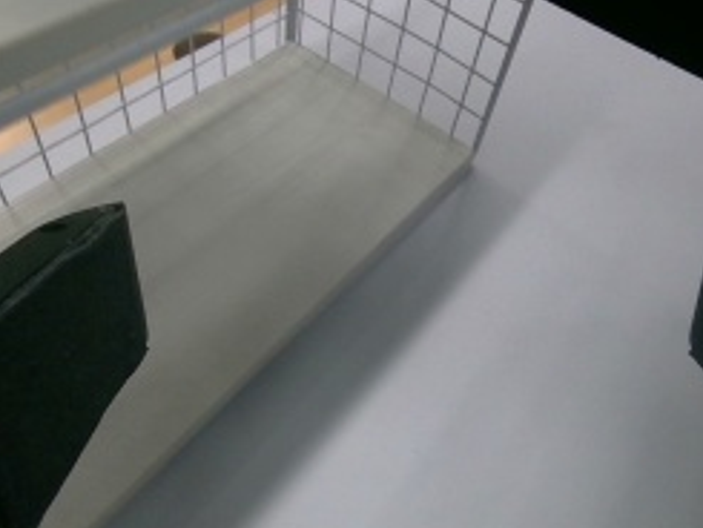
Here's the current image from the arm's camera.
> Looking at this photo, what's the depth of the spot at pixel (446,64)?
Depth: 45.9 centimeters.
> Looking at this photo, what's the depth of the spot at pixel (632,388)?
Depth: 31.5 centimeters.
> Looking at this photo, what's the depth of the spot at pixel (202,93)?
Depth: 38.7 centimeters.
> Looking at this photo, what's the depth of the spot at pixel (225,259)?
Depth: 31.5 centimeters.
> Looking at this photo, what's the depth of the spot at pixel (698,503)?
Depth: 28.3 centimeters.
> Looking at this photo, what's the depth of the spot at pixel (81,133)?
Depth: 35.9 centimeters.
